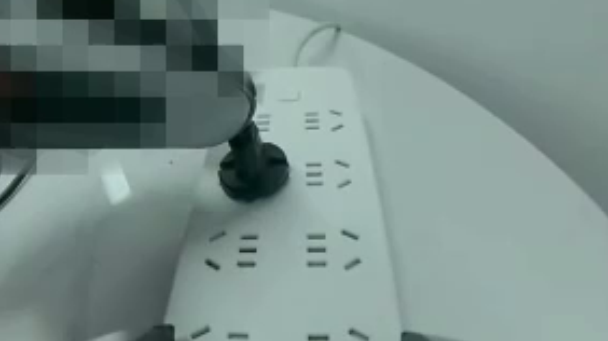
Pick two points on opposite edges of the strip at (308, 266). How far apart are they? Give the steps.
Physical span ≈ 8.0 cm
Edges: (175, 275), (390, 262)
Span in the image = √((390 - 175)² + (275 - 262)²) = 215 px
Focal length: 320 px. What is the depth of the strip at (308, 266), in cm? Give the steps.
Depth = focal length · physical span / span in the image = 320 · 8.0 / 215 = 11.9 cm
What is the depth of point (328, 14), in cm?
41.9
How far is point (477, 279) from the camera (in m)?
0.156
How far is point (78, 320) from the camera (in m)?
0.152
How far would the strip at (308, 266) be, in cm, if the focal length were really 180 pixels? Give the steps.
Depth = focal length · physical span / span in the image = 180 · 8.0 / 215 = 6.7 cm
